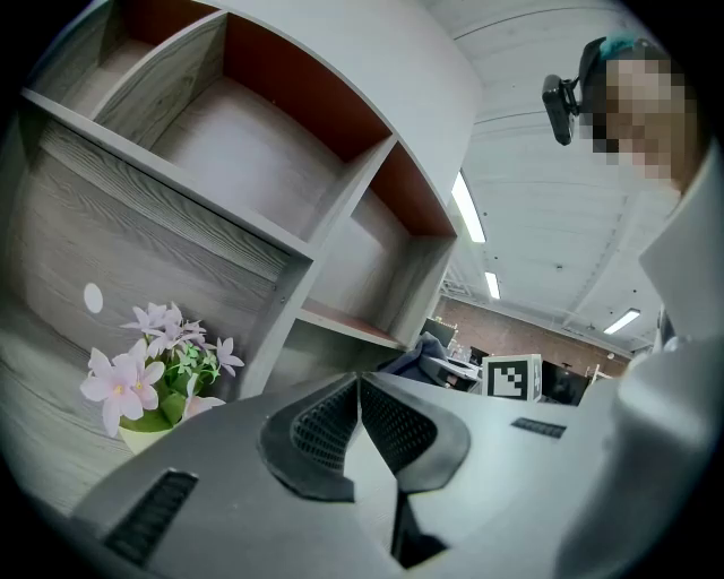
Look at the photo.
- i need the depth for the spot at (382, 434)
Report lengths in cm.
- That's 8.0 centimetres.
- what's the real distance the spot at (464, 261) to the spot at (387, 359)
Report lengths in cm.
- I get 368.4 centimetres.
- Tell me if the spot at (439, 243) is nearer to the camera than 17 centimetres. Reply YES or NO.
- NO
